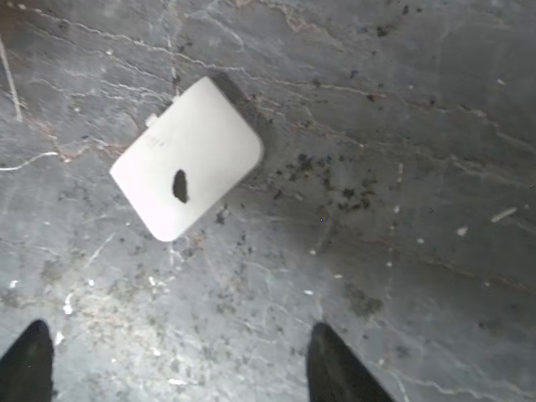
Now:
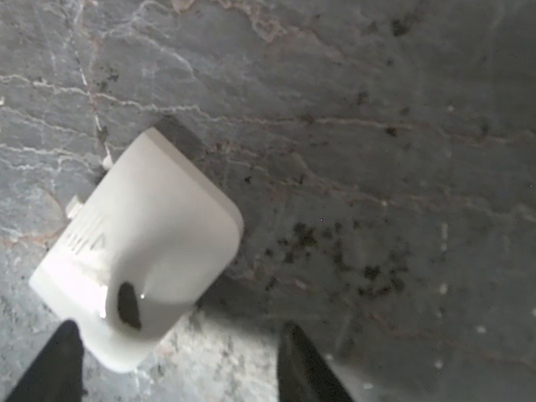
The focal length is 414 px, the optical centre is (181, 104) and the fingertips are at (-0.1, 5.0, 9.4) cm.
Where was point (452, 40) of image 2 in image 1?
[415, 43]
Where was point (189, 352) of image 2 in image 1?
[213, 240]
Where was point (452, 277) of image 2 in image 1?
[403, 201]
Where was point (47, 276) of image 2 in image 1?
[127, 163]
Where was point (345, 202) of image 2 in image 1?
[335, 142]
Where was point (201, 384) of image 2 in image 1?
[218, 265]
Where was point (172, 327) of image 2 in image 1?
[205, 217]
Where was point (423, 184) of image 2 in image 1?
[389, 135]
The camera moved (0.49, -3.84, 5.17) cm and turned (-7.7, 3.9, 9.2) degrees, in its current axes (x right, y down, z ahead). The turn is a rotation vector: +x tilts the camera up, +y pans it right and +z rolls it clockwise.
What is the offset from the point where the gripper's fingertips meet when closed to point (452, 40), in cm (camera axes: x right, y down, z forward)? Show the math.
In image 1: (415, 43)
Lens distortion: small
With the camera's turn undone = (415, 43) rotated by (7.7, -3.9, -9.2) degrees = (370, -47)
Parallax in y = -47 - 40 = -87 px
Pixels from centre = -47 - 104 = -151 px
Depth = (focal length × move down - pixels from centre × move ahead) / parallax = (414 × (-3.84) - (-151) × 5.17) / (-87) = (-1589.76 - (-780.67)) / (-87) = -809.09 / (-87) = 9.3 cm
Right of the camera = (x - centre x) × depth / focal length = (452 - 181) × 9.3 / 414 = 6.1 cm
Down from the camera = (y - centre y) × depth / focal length = (40 - 104) × 9.3 / 414 = -1.4 cm
From the fingertips = (right, down, depth) - fingertips = (6.1, -1.4, 9.3) - (-0.1, 5.0, 9.4) = (6.2, -6.4, -0.1) cm
Between the fingers? no
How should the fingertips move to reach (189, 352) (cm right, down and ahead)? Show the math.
In image 1: (213, 240)
Lens distortion: small
With the camera's turn undone = (213, 240) rotated by (7.7, -3.9, -9.2) degrees = (200, 176)
Parallax in y = 176 - 352 = -176 px
Pixels from centre = 176 - 104 = 72 px
Depth = (focal length × move down - pixels from centre × move ahead) / parallax = (414 × (-3.84) - 72 × 5.17) / (-176) = (-1589.76 - 372.24) / (-176) = -1962 / (-176) = 11.1 cm
Right of the camera ≈ 0.2 cm
Down from the camera ≈ 6.2 cm
From the fingertips = (right, down, depth) - fingertips = (0.2, 6.2, 11.1) - (-0.1, 5.0, 9.4) = (0.3, 1.2, 1.7) cm
Between the fingers? no
